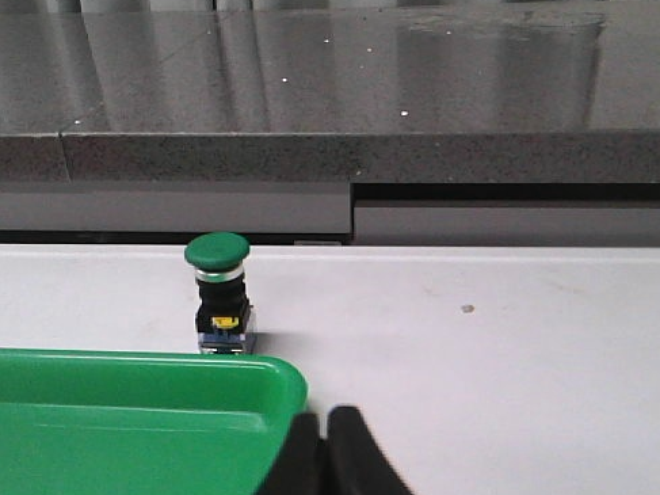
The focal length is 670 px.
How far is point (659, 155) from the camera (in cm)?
47.9
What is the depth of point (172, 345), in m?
0.442
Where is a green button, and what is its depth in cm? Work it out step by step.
Pixel: (213, 252)
Edges: (184, 251), (248, 251)
Apparent span = 248 - 184 = 64 px
Physical span ≈ 3.7 cm
Distance = focal length × physical span / apparent span = 670 × 3.7 / 64 = 38.7 cm
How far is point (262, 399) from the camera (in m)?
0.376
